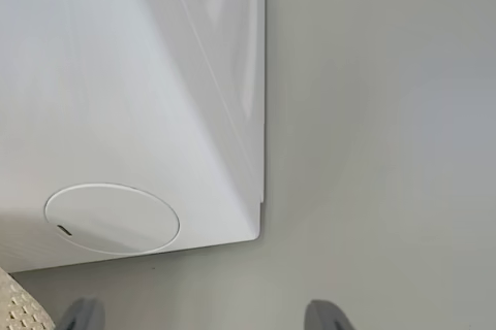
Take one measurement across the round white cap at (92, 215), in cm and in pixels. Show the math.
Physical size ≈ 11.3 cm
Edges: (43, 207), (179, 230)
Size in the image = √((179 - 43)² + (230 - 207)²) = 138 px
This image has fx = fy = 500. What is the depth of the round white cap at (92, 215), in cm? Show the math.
Depth = focal length × physical size / size in the image = 500 × 11.3 / 138 = 40.9 cm
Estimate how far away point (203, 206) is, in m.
0.396
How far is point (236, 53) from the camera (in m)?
0.409
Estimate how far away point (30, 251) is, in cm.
47.4
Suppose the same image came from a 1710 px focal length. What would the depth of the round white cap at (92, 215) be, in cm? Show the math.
Depth = focal length × physical size / size in the image = 1710 × 11.3 / 138 = 140.0 cm
